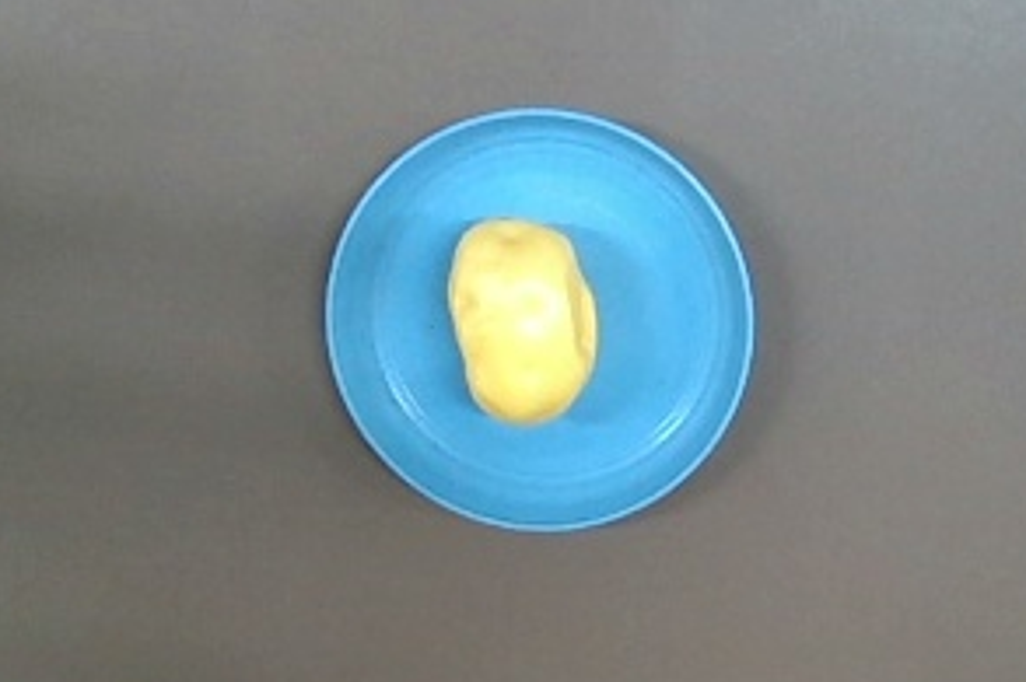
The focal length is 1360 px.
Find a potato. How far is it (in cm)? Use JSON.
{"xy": [520, 320], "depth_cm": 59.4}
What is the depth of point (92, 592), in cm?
68.5
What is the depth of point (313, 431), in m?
0.665
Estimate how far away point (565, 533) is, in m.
0.663
